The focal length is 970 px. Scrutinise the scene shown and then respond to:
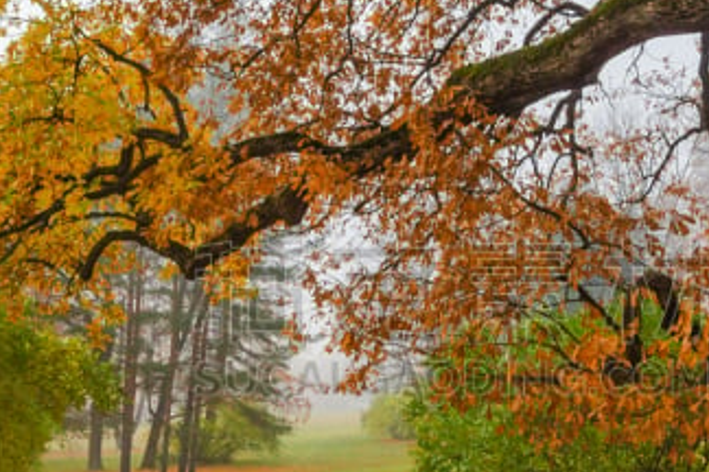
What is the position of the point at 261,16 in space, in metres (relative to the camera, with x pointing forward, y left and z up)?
(8.58, 0.76, 1.84)

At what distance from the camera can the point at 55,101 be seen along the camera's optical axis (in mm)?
7925

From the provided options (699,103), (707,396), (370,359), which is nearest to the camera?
(707,396)

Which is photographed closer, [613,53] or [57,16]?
[613,53]

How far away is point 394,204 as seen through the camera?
271 inches

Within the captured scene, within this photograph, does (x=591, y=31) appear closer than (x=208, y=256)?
Yes

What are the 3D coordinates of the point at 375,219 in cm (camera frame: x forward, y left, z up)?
(919, -22, 14)

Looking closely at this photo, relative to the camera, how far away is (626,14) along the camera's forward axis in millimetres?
5679

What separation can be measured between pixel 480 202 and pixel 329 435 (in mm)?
38566

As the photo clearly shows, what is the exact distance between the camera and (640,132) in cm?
1099

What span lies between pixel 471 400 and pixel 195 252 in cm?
257

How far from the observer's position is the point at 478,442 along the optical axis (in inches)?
556

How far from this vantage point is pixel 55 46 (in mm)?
8083

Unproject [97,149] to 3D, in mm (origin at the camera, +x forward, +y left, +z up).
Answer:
(8332, 2081, 684)

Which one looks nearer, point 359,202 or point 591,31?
point 591,31

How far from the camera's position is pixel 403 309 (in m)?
7.00

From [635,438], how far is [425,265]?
240 centimetres

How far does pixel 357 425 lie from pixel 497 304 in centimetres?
4140

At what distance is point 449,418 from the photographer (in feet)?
47.1

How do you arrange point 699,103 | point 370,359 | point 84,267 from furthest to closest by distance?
point 699,103
point 84,267
point 370,359

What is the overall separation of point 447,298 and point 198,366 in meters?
26.8

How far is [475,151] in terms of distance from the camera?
6409 millimetres

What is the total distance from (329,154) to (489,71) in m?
1.21
